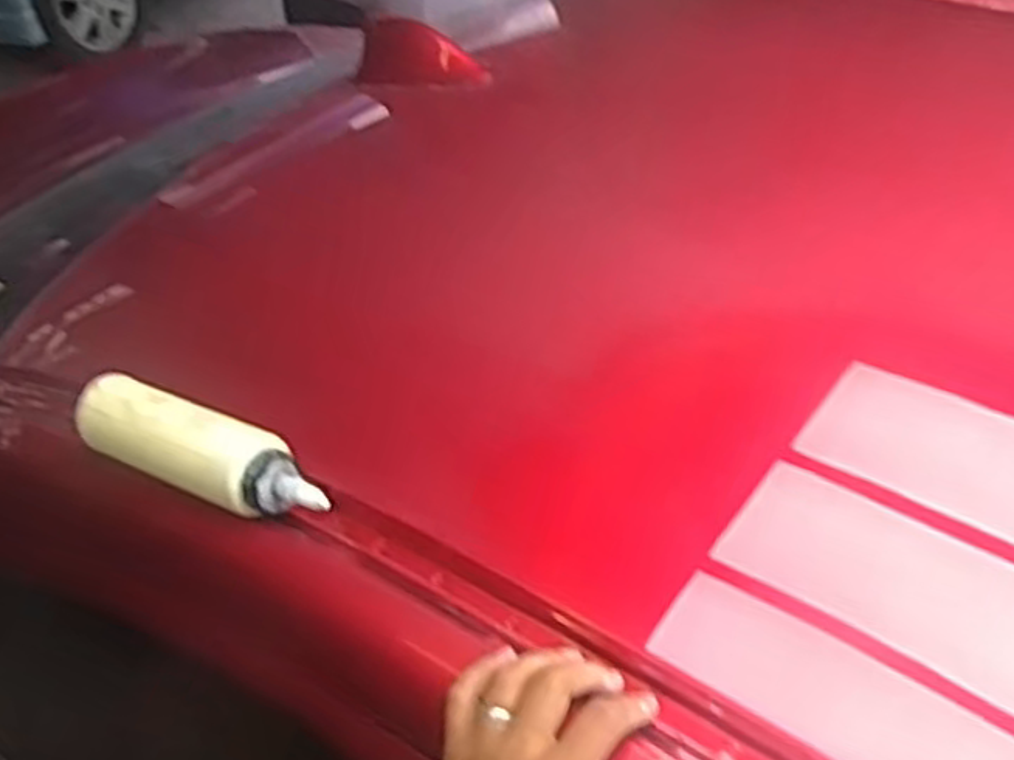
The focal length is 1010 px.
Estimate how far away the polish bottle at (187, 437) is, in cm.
64.7
